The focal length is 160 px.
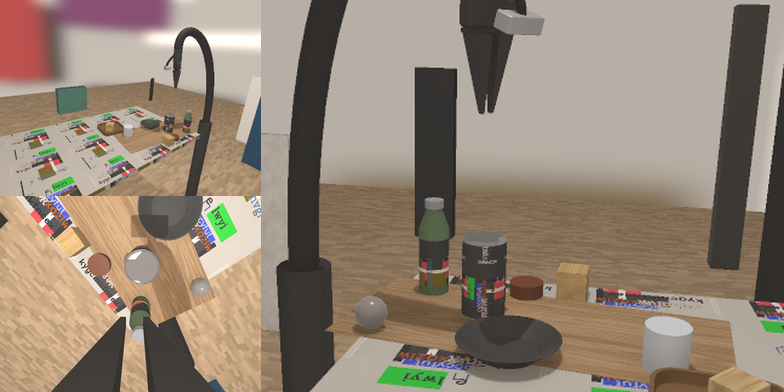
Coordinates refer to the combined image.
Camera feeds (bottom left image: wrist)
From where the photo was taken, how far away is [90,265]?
39.7 centimetres

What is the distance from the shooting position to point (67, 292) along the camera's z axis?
1350mm

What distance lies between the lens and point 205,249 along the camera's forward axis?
0.385m

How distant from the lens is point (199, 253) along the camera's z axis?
389 mm

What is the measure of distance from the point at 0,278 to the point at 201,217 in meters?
1.582

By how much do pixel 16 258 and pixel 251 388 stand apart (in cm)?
248.7

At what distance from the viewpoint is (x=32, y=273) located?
4.312 feet

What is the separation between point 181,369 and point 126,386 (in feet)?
6.105

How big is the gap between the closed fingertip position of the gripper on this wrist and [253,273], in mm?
1441

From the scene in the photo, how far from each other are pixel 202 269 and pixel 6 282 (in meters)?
1.548

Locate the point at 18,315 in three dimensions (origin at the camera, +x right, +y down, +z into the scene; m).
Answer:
(-0.996, 0.187, 1.458)

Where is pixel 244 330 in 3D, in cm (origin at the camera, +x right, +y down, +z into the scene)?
(101.8, 32.0, 135.5)

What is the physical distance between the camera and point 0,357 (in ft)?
5.379

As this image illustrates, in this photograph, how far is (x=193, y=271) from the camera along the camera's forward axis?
0.405 metres

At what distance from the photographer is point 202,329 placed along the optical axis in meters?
1.383

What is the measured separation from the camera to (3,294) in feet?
4.584

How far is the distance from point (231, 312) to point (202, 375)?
2.352ft

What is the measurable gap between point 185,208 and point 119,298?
0.275 m

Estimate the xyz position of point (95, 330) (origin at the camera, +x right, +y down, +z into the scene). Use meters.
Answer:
(-0.315, 0.333, 1.459)
